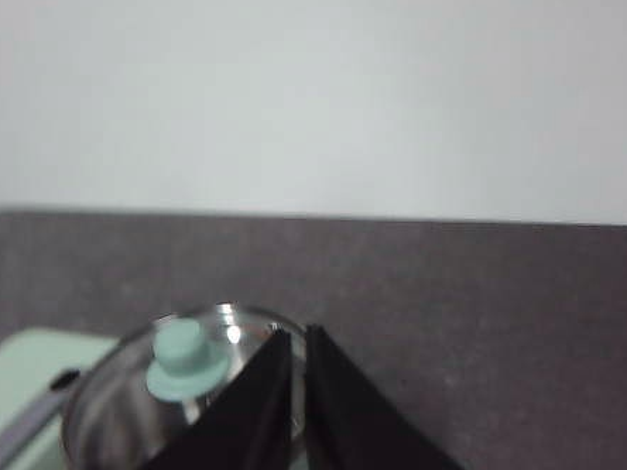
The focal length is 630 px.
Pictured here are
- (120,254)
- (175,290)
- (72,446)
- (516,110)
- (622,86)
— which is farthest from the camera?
(120,254)

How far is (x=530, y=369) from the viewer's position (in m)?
0.558

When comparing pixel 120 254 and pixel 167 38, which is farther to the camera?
pixel 120 254

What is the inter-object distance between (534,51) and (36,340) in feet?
1.839

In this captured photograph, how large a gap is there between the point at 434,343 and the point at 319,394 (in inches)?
20.68

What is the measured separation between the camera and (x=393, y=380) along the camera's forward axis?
572 millimetres

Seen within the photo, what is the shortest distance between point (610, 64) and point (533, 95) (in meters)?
0.079

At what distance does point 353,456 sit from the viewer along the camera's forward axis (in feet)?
0.259

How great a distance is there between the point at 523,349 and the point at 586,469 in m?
0.130

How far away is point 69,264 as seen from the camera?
85.2 cm

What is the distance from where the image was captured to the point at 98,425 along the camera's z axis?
397 mm

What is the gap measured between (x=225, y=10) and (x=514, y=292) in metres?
0.461

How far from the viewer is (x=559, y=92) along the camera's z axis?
0.675 metres

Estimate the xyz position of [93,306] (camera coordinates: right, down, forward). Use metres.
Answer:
(-0.260, 0.085, 0.754)

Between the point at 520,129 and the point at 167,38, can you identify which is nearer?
the point at 520,129

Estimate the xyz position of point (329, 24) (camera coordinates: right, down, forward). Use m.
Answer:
(0.019, -0.242, 0.719)

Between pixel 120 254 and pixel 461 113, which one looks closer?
pixel 461 113

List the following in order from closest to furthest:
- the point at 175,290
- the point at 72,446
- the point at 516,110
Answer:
the point at 72,446
the point at 516,110
the point at 175,290

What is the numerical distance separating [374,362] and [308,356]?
0.499 metres

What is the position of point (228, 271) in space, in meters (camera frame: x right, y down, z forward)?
(-0.104, 0.045, 0.775)

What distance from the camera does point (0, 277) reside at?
852 mm

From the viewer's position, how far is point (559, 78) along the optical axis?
668 mm

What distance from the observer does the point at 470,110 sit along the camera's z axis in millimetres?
719
